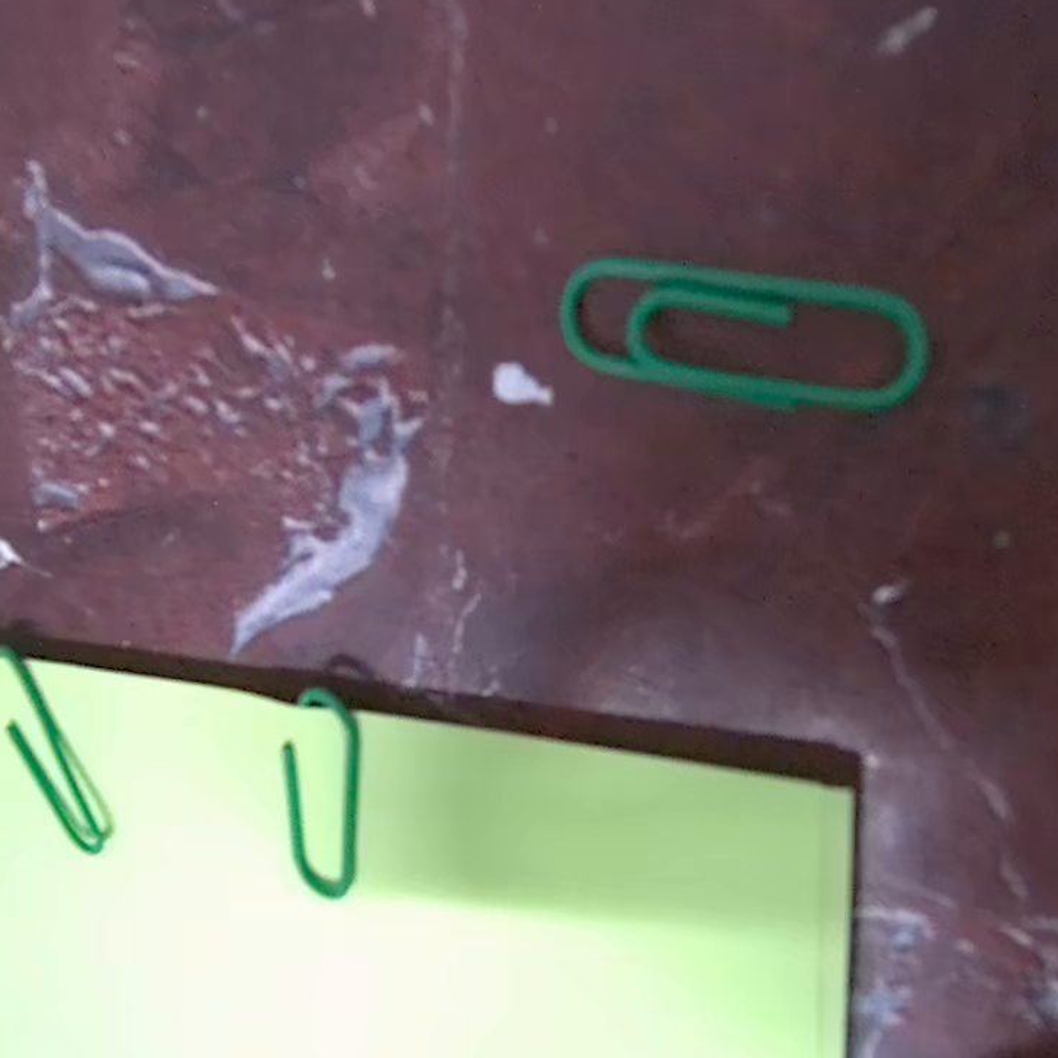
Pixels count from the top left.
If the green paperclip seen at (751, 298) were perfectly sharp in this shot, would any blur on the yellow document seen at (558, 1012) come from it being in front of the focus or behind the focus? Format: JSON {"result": "behind the focus"}
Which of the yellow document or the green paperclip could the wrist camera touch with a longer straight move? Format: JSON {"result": "the yellow document"}
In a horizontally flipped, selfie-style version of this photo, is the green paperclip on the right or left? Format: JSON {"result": "left"}
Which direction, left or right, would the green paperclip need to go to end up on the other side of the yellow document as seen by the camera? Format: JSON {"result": "left"}
